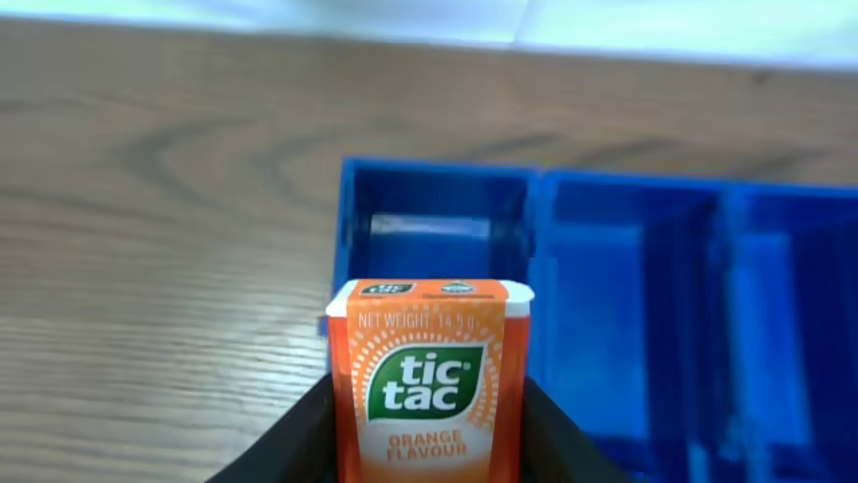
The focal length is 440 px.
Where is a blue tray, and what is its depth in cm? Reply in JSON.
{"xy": [689, 274], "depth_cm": 23.7}
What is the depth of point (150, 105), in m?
0.30
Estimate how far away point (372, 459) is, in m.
0.08
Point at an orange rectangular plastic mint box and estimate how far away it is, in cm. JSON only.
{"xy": [426, 334], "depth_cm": 7.7}
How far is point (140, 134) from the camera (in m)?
0.30
